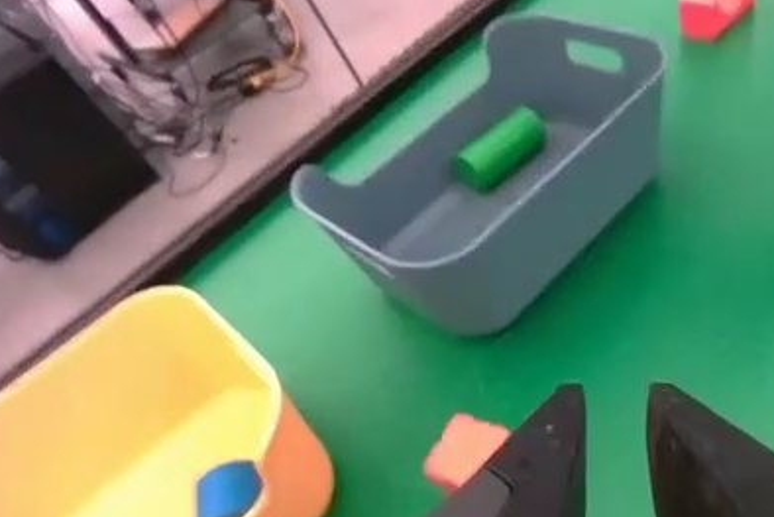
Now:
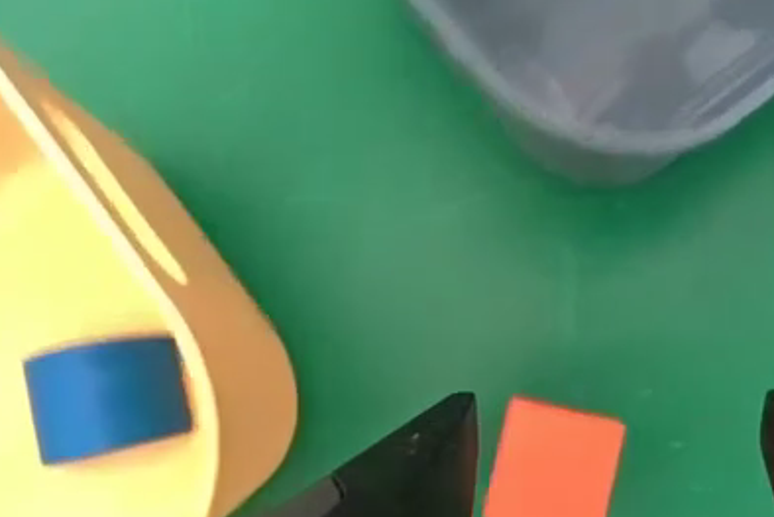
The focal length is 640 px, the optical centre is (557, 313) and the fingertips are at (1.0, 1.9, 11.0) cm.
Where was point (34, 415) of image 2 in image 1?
[197, 505]
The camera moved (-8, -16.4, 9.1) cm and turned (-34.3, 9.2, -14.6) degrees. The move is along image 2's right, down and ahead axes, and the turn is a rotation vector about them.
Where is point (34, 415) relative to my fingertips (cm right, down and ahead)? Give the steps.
Match in image 1: (197, 505)
Lens distortion: small
Without the rotation = (197, 505) rotated by (34.3, -9.2, 14.6) degrees = (32, -20)
Parallax in y = -20 - 415 = -435 px
Pixels from centre = -20 - 313 = -333 px
Depth = (focal length × move down - pixels from centre × move ahead) / parallax = (640 × (-16.4) - (-333) × 9.1) / (-435) = (-10496 - (-3030.3)) / (-435) = -7465.7 / (-435) = 17.2 cm
Right of the camera ≈ -14.3 cm
Down from the camera ≈ 2.8 cm
Offset = (right, down, depth) - fingertips = (-14.3, 2.8, 17.2) - (1.0, 1.9, 11.0) = (-15.3, 0.9, 6.2) cm
Is that point where the fingertips would close? no
